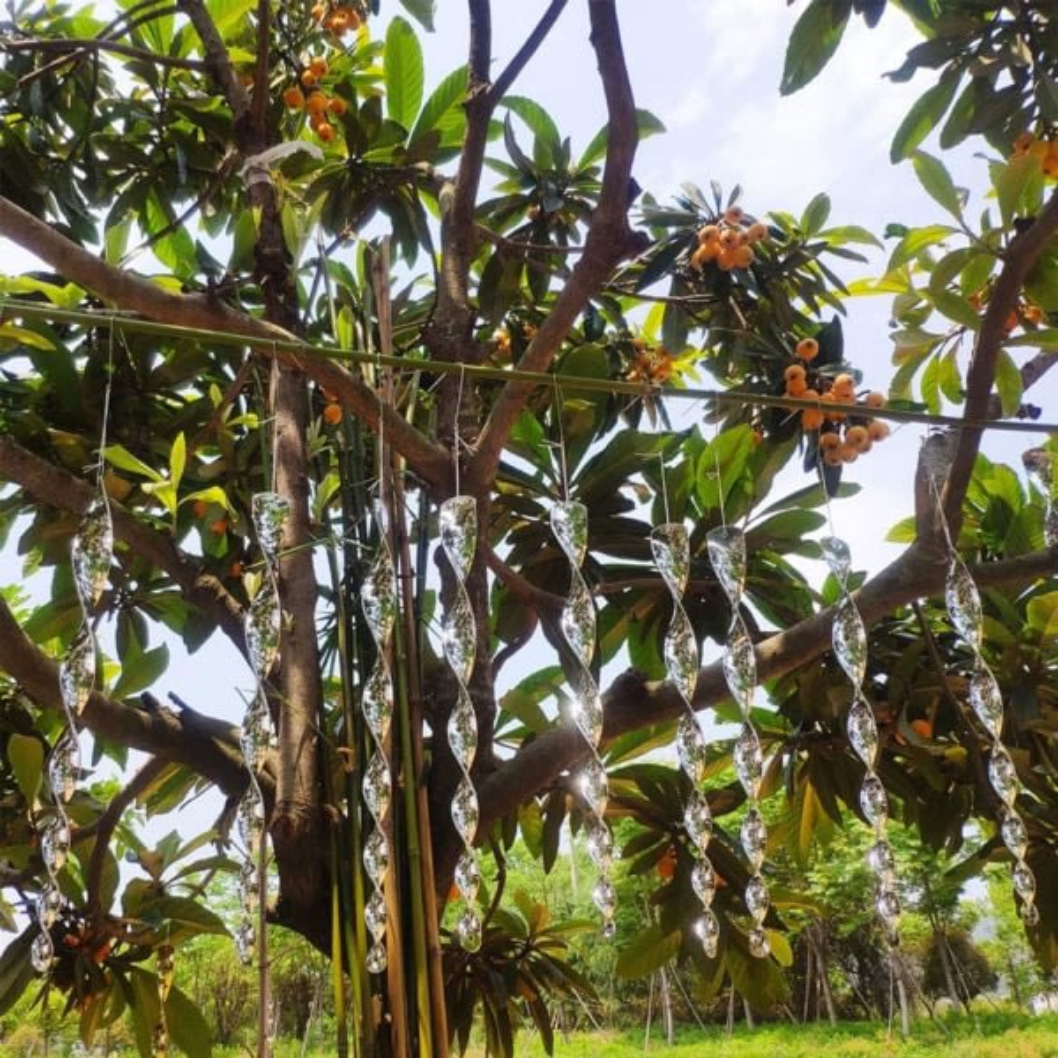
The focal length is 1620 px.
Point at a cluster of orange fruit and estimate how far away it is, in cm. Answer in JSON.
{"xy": [833, 422], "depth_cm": 234.5}
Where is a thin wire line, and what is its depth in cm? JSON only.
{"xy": [106, 404], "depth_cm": 123.4}
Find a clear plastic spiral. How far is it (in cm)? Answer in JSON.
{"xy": [73, 706], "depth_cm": 119.5}
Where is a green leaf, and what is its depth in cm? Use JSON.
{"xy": [402, 73], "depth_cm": 258.9}
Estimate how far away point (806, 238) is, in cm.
272.3
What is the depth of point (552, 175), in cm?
284.6
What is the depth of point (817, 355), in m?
2.410
